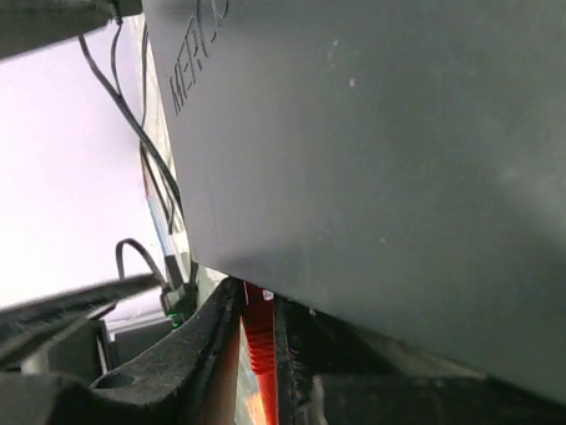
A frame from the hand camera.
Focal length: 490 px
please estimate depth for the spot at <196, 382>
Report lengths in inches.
2.9 inches.

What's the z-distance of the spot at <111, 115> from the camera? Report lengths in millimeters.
587 millimeters.

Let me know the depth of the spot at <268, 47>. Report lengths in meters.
0.082 meters.

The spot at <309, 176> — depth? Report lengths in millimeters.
77 millimeters.

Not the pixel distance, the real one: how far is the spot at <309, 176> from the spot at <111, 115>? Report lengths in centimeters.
56.2 centimeters.

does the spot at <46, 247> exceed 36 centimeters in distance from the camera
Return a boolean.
True

